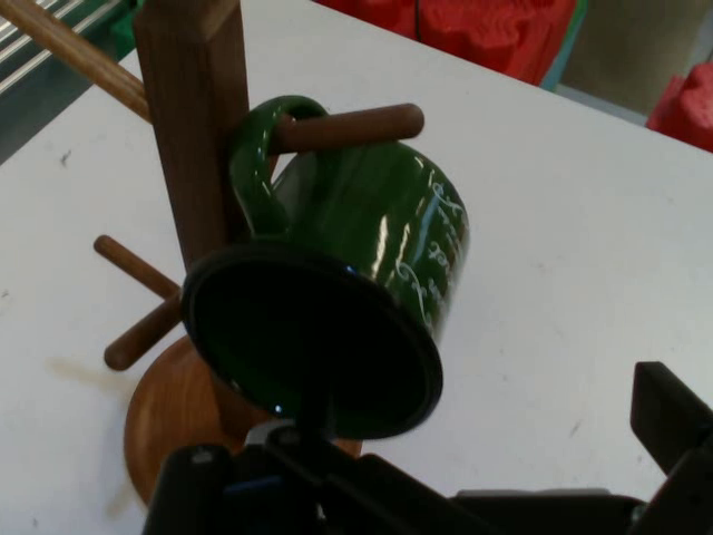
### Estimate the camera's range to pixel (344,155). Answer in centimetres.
23.4 centimetres

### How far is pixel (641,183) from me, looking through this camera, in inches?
23.8 inches

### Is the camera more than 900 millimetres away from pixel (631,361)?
nope

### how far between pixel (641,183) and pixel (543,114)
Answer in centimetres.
11.3 centimetres

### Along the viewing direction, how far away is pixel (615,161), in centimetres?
61.9 centimetres

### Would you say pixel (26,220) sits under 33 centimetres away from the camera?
nope

